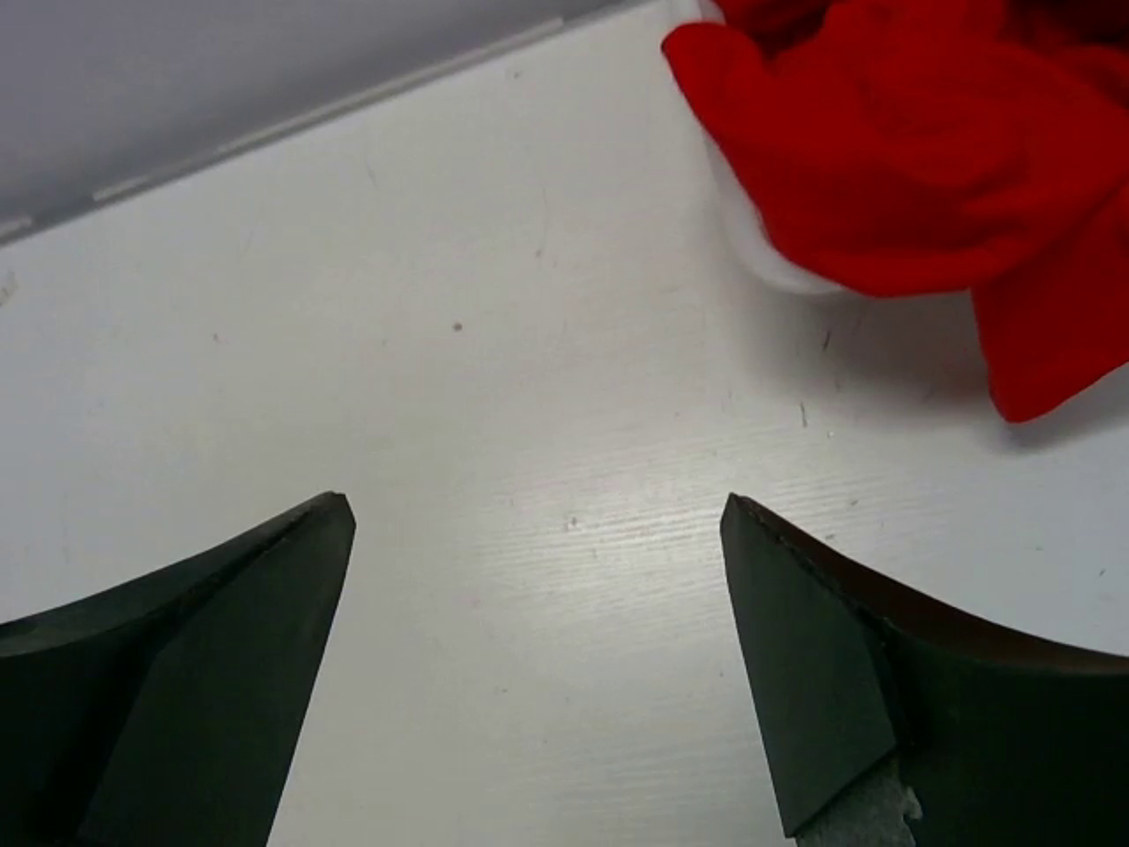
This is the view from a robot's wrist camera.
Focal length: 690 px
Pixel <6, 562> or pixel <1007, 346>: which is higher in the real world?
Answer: pixel <1007, 346>
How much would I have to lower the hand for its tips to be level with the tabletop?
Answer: 9.7 inches
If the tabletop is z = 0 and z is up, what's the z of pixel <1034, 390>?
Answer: 1.9 inches
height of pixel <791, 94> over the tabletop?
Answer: 5.3 inches
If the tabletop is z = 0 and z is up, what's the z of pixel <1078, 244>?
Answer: 4.2 inches
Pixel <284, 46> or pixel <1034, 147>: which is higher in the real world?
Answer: pixel <1034, 147>
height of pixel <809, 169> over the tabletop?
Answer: 5.7 inches
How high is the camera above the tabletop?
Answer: 15.2 inches
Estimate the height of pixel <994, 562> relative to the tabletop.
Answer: 0.0 inches
